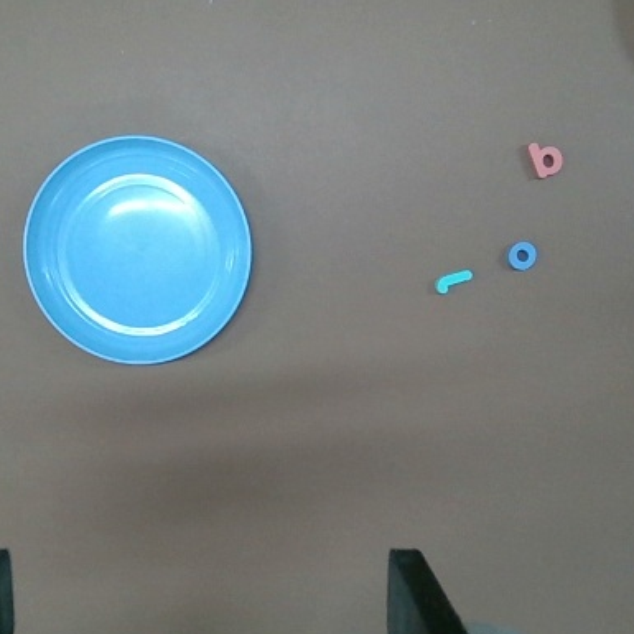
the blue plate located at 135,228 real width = 19.7 centimetres
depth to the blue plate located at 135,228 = 57.0 centimetres
